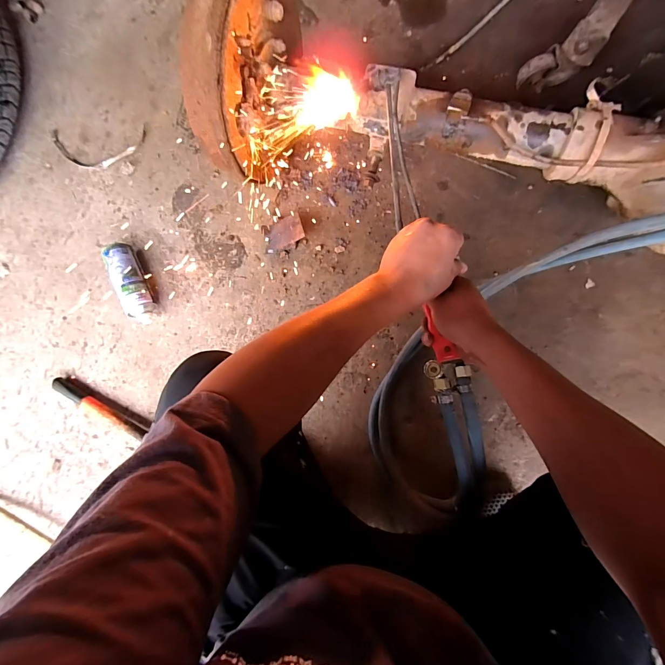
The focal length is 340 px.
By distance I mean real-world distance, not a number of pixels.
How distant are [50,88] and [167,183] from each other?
38.2 cm

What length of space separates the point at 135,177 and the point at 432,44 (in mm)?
721

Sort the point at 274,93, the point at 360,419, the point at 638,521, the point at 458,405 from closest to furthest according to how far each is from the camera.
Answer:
the point at 638,521
the point at 458,405
the point at 274,93
the point at 360,419

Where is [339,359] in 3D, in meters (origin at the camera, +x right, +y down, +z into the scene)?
(0.007, 0.028, 0.346)

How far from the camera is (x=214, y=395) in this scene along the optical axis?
0.276 meters

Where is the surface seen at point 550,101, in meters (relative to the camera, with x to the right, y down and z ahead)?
(0.420, -0.445, 0.649)

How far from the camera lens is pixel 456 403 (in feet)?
1.416

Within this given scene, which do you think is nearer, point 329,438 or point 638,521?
point 638,521

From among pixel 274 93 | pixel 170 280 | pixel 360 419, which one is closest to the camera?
pixel 274 93

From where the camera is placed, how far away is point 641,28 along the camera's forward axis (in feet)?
2.113

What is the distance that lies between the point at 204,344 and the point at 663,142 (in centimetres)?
83.7

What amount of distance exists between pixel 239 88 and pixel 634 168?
582mm

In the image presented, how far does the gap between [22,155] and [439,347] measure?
3.561 feet

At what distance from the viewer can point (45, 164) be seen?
82.3 centimetres

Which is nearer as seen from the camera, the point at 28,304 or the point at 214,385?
the point at 214,385

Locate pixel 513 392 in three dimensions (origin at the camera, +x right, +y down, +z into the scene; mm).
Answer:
(191, 63, 355)

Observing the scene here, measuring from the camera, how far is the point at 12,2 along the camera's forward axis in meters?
0.820

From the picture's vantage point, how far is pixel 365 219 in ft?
2.358

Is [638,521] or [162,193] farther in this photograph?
[162,193]

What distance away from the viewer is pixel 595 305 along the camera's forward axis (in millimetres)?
642

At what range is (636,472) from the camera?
0.871 ft

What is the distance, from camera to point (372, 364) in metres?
0.703

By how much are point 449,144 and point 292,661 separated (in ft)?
2.086
